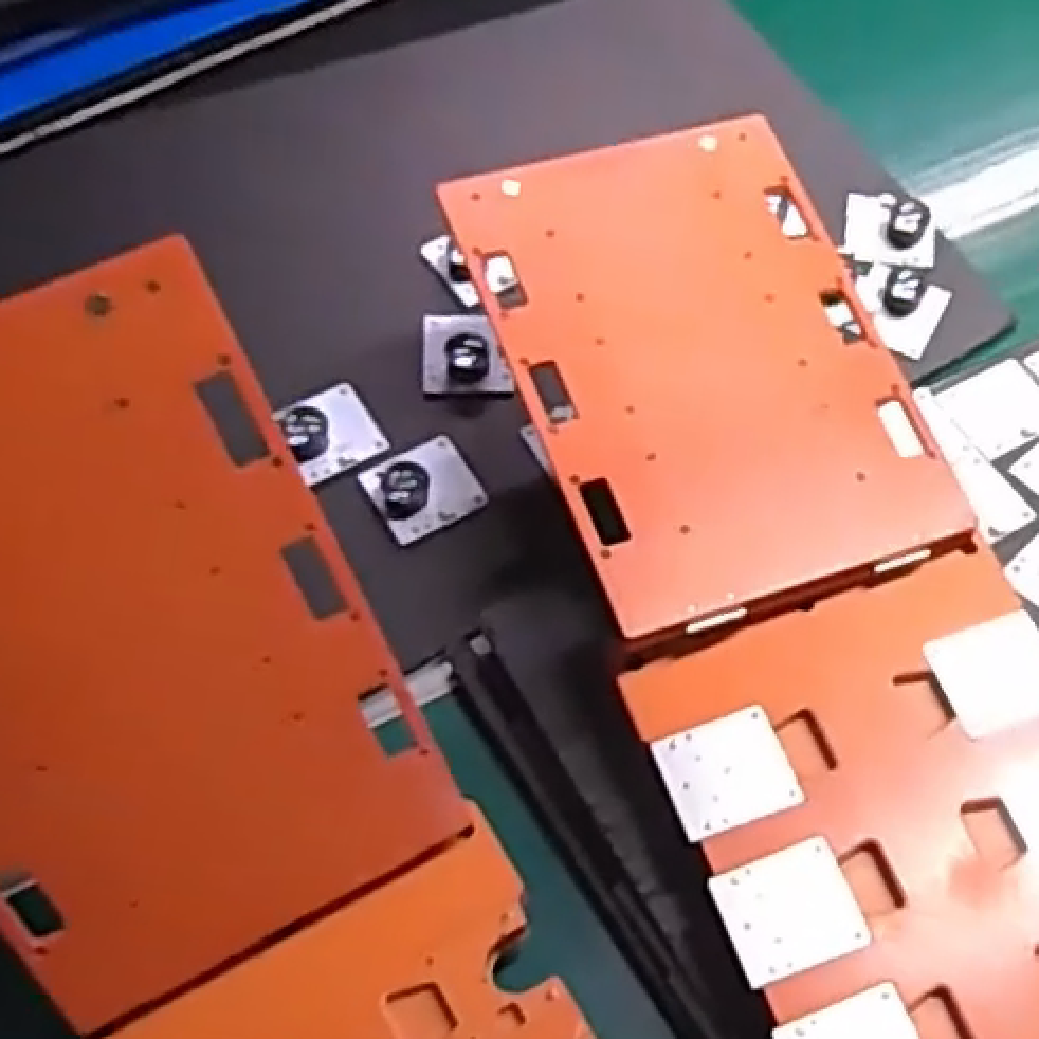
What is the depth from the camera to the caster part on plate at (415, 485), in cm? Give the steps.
Edge pixels: (376, 513), (468, 465)
Physical size across the view ≈ 5.1 cm
Apparent size = √((468 − 376)² + (513 − 465)²) = 104 px
Focal length ≈ 1300 px
Distance from the camera = focal length × physical size / apparent size = 1300 × 5.1 / 104 = 63.7 cm
